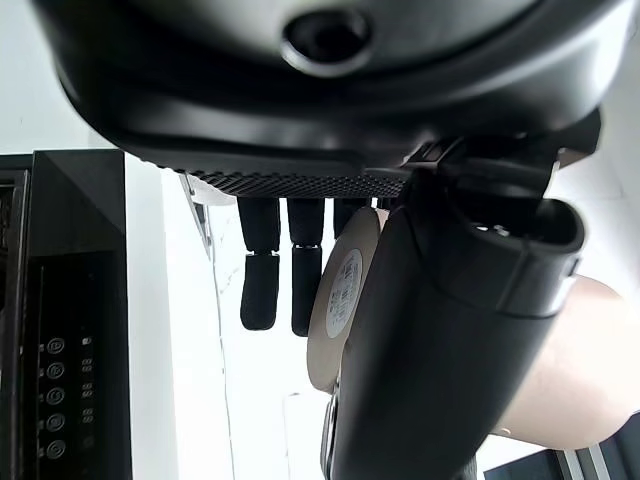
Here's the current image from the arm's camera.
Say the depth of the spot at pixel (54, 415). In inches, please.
11.5 in.
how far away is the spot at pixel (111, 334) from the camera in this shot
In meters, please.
0.317 m.
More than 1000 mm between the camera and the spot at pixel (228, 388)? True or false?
False.
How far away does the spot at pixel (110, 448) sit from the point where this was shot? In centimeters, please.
29.1 cm.
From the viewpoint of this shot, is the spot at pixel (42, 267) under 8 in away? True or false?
False.
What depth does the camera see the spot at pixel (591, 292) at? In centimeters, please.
11.3 cm.
